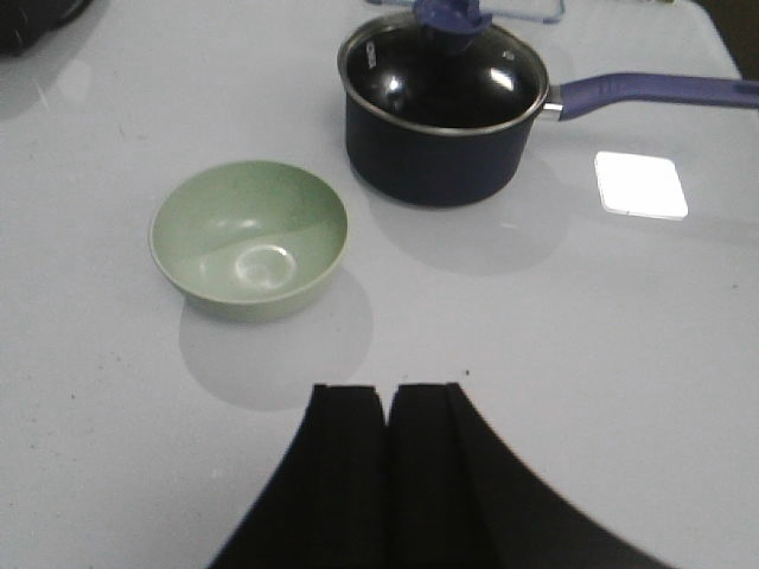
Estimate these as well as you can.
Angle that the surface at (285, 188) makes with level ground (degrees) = 74
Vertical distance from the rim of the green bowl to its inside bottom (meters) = 0.053
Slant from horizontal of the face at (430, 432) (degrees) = 32
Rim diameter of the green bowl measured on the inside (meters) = 0.132
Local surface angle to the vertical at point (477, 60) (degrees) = 75
